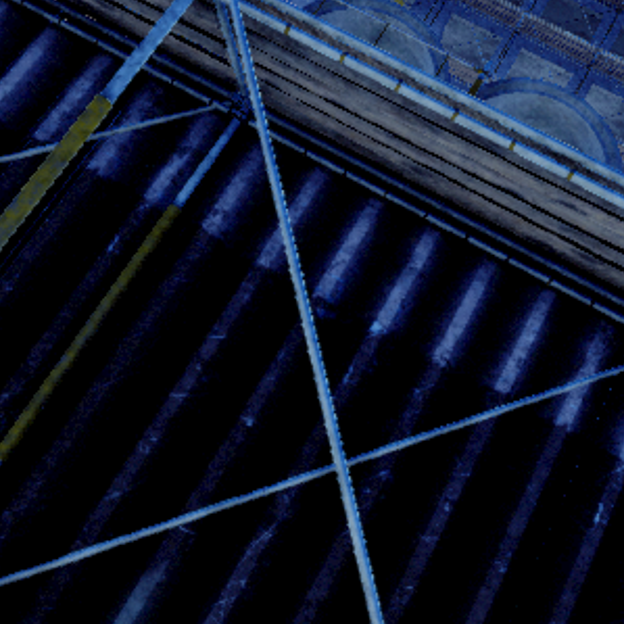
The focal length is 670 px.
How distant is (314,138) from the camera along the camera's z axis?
202 inches

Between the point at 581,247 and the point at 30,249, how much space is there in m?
3.98

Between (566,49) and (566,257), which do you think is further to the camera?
(566,49)

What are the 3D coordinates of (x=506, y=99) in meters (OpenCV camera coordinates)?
(1.84, -2.03, 6.01)

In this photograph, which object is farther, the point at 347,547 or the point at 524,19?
the point at 524,19

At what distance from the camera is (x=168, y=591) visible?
4.69 m

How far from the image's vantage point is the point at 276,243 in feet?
16.8

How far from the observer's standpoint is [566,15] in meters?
34.1

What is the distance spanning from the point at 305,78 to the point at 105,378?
2504mm

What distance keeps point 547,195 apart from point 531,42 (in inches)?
1269

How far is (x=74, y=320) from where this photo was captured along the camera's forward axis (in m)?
5.08

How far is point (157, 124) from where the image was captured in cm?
535

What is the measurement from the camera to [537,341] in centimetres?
485

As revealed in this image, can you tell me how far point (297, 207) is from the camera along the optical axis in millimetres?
5168

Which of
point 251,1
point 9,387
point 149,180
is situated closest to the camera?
point 251,1

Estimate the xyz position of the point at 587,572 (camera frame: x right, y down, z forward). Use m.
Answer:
(1.89, 1.76, 4.46)

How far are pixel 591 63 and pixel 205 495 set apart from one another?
3135 cm

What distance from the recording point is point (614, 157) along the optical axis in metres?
5.68

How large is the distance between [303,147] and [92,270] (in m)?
1.80

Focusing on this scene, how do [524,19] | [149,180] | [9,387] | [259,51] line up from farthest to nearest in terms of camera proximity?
[524,19]
[149,180]
[9,387]
[259,51]

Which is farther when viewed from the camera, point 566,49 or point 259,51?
point 566,49

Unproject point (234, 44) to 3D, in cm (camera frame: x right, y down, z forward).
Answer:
(-50, -181, 449)

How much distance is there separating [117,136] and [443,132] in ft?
8.80
